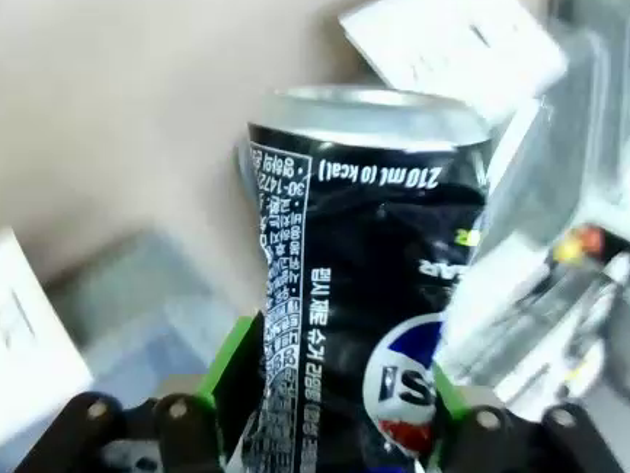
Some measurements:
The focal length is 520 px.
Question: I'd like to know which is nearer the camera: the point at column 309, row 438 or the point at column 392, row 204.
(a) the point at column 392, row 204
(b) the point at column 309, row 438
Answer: a

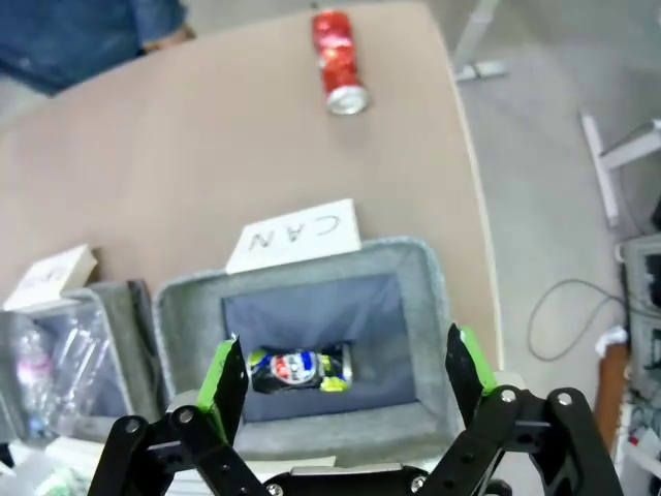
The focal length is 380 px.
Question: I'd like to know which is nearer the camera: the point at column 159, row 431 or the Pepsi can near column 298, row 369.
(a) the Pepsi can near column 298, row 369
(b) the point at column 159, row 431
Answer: b

